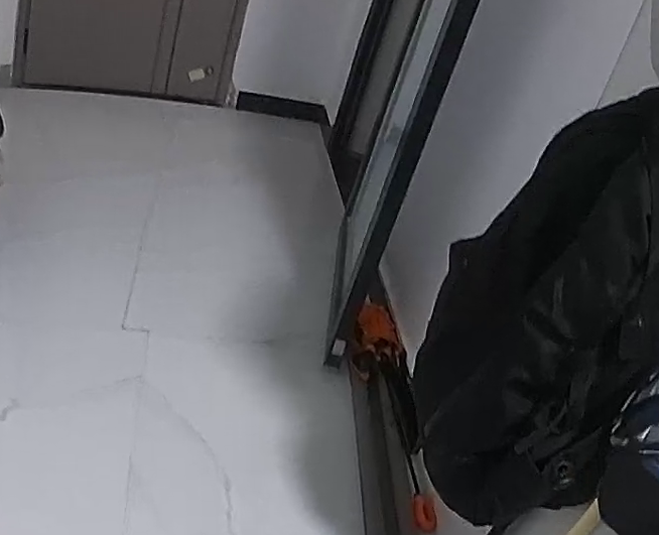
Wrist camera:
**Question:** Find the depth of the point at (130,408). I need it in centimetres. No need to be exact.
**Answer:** 98 cm.

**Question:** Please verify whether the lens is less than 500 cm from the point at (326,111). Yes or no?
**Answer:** Yes.

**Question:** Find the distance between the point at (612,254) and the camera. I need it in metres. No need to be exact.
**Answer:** 0.44 m.

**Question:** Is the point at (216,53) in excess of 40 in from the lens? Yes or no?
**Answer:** Yes.

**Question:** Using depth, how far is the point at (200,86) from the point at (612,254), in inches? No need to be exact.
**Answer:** 85 in.

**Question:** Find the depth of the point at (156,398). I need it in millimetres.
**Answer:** 1019 mm.

